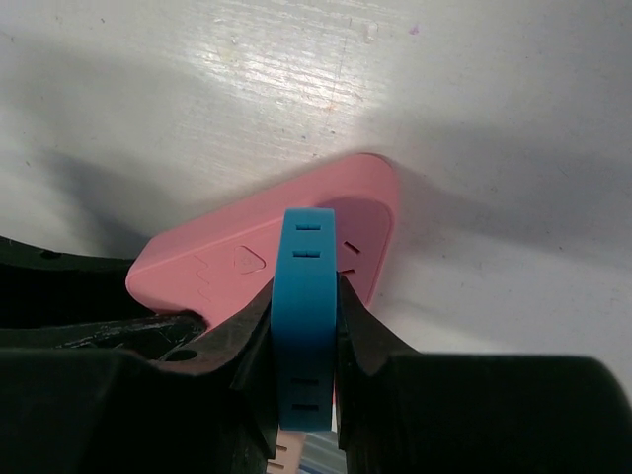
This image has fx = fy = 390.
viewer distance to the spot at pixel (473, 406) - 31 millimetres
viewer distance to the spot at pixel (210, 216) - 183 millimetres
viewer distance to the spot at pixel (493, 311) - 185 millimetres
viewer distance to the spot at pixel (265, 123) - 167 millimetres
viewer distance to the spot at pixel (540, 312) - 177 millimetres
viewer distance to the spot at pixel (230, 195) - 196 millimetres
